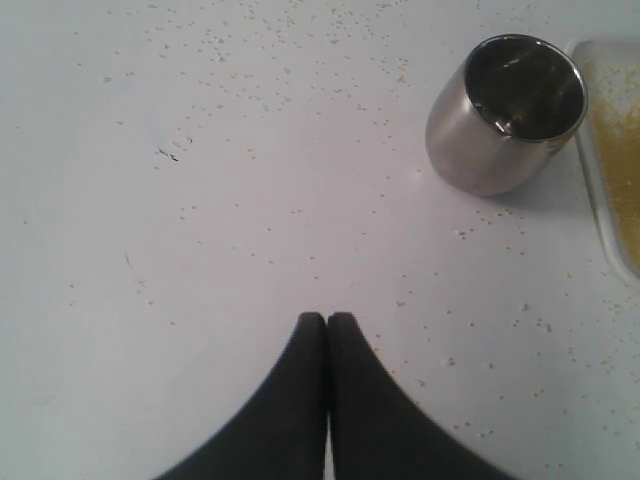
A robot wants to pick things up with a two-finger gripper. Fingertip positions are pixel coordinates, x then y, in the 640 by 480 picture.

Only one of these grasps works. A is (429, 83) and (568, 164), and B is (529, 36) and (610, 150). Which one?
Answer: A

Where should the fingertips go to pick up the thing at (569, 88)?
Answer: [[436, 74], [571, 165]]

